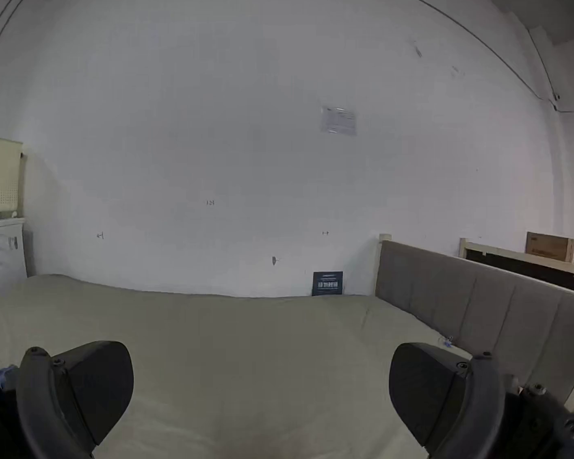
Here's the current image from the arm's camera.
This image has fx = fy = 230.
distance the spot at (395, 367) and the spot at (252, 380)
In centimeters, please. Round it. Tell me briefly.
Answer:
roughly 55 cm
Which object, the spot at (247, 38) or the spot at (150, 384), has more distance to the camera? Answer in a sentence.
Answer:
The farther one is the spot at (247, 38).
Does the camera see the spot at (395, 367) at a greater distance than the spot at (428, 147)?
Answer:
no
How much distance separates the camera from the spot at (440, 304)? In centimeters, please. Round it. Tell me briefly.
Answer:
Somewhere near 72 cm.
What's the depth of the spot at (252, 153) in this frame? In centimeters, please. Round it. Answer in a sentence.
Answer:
The spot at (252, 153) sits about 113 cm away.
